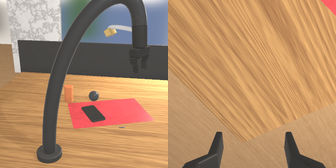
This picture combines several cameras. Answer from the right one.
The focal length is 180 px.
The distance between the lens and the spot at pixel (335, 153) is 1.62 metres.
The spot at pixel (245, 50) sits 0.43 metres from the camera.
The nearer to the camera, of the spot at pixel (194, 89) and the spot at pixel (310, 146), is the spot at pixel (194, 89).
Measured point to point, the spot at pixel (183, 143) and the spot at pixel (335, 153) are 1.33 metres apart.
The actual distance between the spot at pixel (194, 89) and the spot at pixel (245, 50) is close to 0.17 metres.
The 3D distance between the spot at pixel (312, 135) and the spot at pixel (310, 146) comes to 0.14 metres.
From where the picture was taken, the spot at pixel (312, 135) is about 1.49 metres away.
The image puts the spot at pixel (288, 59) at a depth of 0.44 metres.
